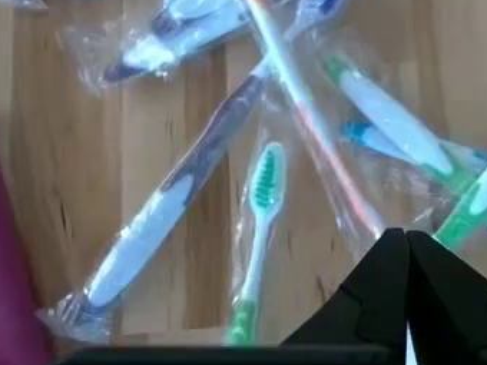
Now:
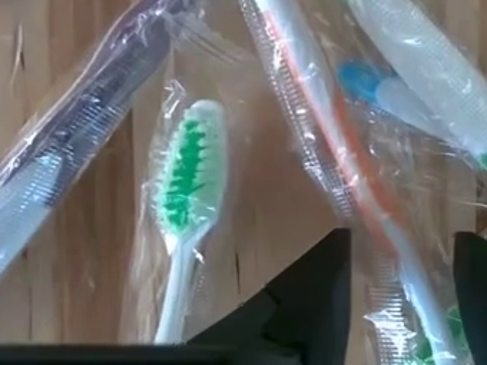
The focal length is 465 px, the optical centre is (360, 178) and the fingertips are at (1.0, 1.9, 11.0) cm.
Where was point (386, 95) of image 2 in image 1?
[369, 137]
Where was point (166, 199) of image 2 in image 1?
[256, 191]
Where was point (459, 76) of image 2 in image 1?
[405, 120]
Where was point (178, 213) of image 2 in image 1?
[262, 199]
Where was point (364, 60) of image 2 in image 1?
[355, 118]
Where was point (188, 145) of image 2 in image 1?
[267, 163]
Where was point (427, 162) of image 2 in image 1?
[397, 174]
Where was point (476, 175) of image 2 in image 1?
[428, 181]
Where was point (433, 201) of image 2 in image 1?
[402, 197]
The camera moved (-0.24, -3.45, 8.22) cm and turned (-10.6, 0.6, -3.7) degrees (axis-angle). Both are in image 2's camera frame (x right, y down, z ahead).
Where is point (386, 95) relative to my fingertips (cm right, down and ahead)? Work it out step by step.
In image 1: (369, 137)
Lens distortion: small
With the camera's turn undone = (369, 137) rotated by (10.6, -0.6, 3.7) degrees = (370, 48)
Disparity in y = 48 - 95 = -47 px
Pixels from centre = 48 - 178 = -130 px
Depth = (focal length * move down - pixels from centre * move ahead) / disparity = (465 * (-3.45) - (-130) * 8.22) / (-47) = (-1604.25 - (-1068.6)) / (-47) = -535.65 / (-47) = 11.4 cm
Right of the camera = (x - centre x) * depth / focal length = (386 - 360) * 11.4 / 465 = 0.6 cm
Down from the camera = (y - centre y) * depth / focal length = (95 - 178) * 11.4 / 465 = -2.0 cm
Offset = (right, down, depth) - fingertips = (0.6, -2.0, 11.4) - (1.0, 1.9, 11.0) = (-0.4, -3.9, 0.4) cm
Is that point where the fingertips would close? no
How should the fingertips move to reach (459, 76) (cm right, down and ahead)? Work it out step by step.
In image 1: (405, 120)
Lens distortion: small
With the camera's turn undone = (405, 120) rotated by (10.6, -0.6, 3.7) degrees = (408, 33)
Disparity in x = 408 - 459 = -51 px
Pixels from centre = 408 - 360 = 48 px
Depth = (focal length * move right - pixels from centre * move ahead) / disparity = (465 * (-0.24) - 48 * 8.22) / (-51) = (-111.6 - 394.56) / (-51) = -506.16 / (-51) = 9.9 cm
Right of the camera = (x - centre x) * depth / focal length = (459 - 360) * 9.9 / 465 = 2.1 cm
Down from the camera = (y - centre y) * depth / focal length = (76 - 178) * 9.9 / 465 = -2.2 cm
Offset = (right, down, depth) - fingertips = (2.1, -2.2, 9.9) - (1.0, 1.9, 11.0) = (1.1, -4.1, -1.1) cm
Is that point where the fingertips would close? no
